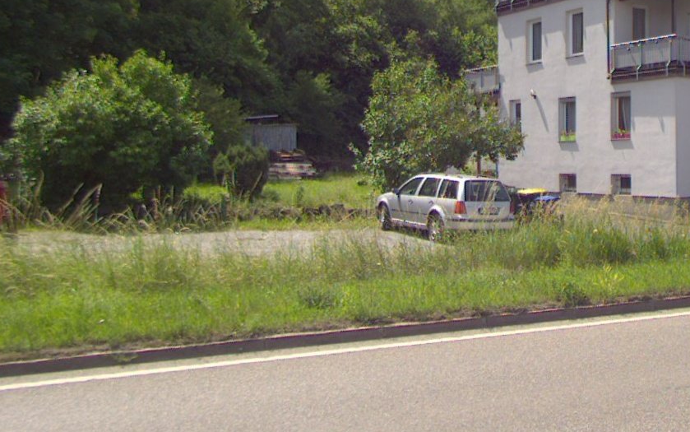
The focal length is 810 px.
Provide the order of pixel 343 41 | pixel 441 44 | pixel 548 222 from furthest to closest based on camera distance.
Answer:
pixel 441 44 > pixel 343 41 > pixel 548 222

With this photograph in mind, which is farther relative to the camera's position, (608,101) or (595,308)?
(608,101)

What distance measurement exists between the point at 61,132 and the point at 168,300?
1281cm

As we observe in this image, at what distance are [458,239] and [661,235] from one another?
3.29 m

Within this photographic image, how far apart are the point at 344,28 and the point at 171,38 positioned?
13.1 meters

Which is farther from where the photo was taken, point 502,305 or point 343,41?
point 343,41

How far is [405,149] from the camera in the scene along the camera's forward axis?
2142 cm

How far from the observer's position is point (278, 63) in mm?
42837

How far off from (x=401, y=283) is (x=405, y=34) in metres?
40.4

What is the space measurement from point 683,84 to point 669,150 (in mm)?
2086

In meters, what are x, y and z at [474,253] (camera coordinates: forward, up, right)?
(9.87, -0.44, 1.59)

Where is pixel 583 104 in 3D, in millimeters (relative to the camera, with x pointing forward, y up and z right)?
(27344, 3762, 8335)

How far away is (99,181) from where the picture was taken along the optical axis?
2067 centimetres

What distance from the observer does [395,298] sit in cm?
734

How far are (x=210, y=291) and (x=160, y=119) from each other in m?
13.1

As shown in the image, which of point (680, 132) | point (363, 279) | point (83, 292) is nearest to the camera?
point (83, 292)

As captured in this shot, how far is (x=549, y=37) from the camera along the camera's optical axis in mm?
28845

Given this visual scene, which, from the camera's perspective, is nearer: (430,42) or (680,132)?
(680,132)

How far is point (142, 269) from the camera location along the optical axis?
345 inches

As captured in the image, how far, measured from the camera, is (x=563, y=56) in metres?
28.2

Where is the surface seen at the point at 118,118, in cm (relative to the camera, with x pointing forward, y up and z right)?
(1940, 216, -499)

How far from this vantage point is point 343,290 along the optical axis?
7736 mm

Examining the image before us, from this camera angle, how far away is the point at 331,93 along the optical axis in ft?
136
